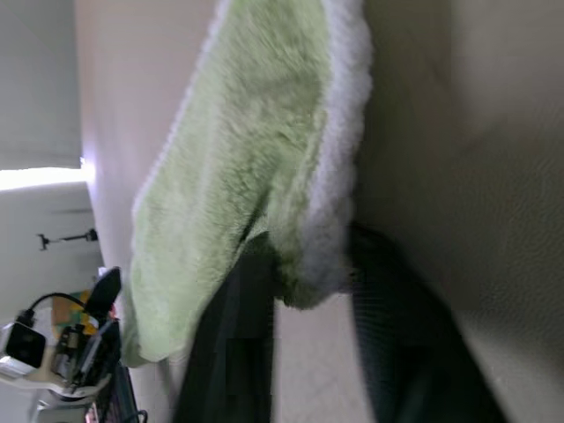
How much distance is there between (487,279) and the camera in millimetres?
73

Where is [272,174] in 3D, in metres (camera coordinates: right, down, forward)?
(-0.001, -0.009, 0.089)

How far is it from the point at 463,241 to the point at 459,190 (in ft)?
0.036

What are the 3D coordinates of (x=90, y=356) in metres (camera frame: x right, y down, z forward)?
(-0.182, 0.142, 0.334)

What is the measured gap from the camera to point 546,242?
6.4cm

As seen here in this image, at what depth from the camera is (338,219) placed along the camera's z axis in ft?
0.247

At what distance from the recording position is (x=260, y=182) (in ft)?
0.303

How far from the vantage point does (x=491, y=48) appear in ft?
0.220

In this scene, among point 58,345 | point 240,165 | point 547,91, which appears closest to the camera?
point 547,91

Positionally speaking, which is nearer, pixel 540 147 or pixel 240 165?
pixel 540 147

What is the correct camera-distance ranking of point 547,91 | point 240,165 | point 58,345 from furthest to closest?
point 58,345 → point 240,165 → point 547,91

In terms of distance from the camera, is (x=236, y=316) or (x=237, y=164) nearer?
(x=236, y=316)

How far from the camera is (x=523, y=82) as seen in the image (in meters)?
0.064

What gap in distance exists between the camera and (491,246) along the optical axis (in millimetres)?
71

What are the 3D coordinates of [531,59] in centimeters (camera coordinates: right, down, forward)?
(4.7, -2.8, 6.2)

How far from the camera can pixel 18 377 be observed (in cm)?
31.5

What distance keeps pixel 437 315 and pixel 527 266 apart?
2.1 cm

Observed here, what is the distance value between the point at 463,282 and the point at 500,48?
0.049m

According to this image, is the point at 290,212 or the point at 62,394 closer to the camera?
the point at 290,212

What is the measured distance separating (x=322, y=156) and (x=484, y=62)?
3.7cm

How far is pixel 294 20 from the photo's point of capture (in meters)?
0.079
